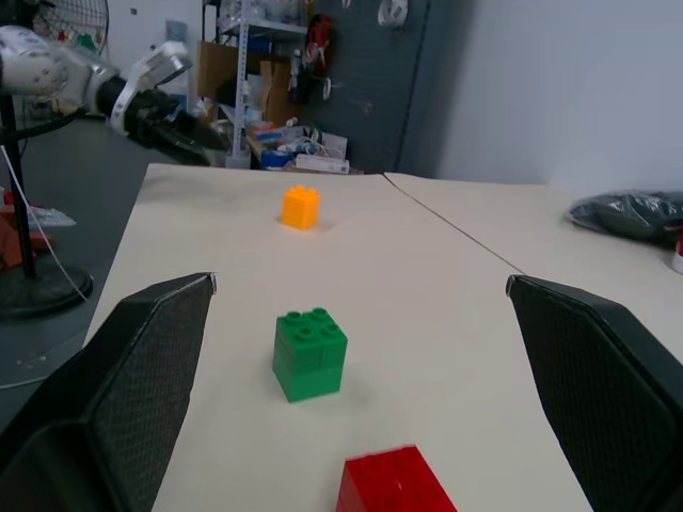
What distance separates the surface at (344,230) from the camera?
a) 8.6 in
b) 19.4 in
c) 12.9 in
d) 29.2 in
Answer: b
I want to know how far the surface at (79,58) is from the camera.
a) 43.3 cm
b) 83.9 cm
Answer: a
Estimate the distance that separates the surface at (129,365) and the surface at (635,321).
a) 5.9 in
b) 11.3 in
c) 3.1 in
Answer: c
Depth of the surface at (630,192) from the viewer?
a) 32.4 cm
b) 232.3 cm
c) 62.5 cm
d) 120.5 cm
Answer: c
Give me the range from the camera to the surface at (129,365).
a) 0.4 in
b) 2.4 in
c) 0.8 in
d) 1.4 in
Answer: b
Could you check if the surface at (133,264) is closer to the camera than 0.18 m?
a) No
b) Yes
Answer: a
